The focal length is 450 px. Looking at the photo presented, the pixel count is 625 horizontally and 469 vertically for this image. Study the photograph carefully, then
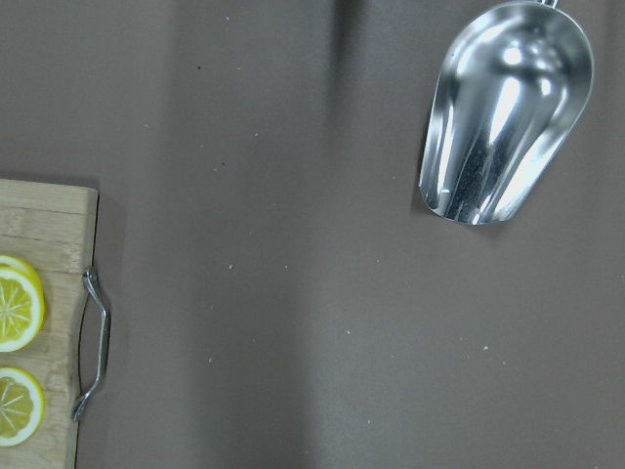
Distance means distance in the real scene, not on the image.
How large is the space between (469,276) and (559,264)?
64mm

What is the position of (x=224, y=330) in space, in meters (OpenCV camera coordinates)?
(-0.068, 0.074, 0.341)

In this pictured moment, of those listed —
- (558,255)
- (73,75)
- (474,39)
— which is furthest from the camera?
(73,75)

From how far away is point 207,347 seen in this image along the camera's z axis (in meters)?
0.34

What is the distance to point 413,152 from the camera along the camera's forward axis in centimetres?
33.3

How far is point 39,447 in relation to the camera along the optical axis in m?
0.33

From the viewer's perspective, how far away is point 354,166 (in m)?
0.34

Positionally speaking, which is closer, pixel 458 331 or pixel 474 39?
pixel 474 39

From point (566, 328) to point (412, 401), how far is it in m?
0.12

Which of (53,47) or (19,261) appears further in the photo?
(53,47)

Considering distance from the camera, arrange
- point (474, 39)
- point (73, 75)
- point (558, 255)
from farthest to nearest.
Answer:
point (73, 75), point (558, 255), point (474, 39)

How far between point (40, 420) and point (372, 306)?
0.848ft

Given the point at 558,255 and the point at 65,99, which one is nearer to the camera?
the point at 558,255

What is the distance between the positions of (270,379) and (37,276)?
18.7cm

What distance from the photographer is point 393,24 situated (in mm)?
334

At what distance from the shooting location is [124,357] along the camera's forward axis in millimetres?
346

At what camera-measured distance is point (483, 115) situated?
1.001 ft

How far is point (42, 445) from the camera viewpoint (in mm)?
334

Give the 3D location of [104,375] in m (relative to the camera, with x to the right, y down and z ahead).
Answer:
(-0.161, 0.110, 0.347)

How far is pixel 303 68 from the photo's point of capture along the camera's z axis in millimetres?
338

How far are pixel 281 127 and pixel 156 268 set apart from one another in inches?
5.63

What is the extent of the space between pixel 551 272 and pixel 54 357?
36.9cm

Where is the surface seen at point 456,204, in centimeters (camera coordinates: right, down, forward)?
(10.0, -2.0, 31.7)
